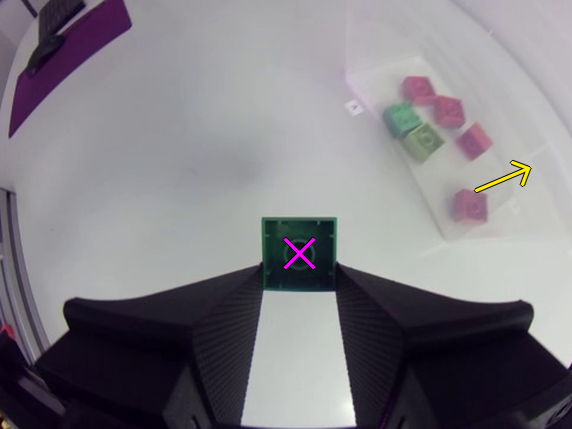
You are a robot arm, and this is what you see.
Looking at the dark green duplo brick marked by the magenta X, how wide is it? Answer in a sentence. In reality, the dark green duplo brick marked by the magenta X is 0.029 m wide.
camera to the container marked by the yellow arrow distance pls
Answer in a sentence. The photo places the container marked by the yellow arrow at a depth of 0.106 m.
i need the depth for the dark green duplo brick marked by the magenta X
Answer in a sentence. The camera is separated from the dark green duplo brick marked by the magenta X by 0.107 m.
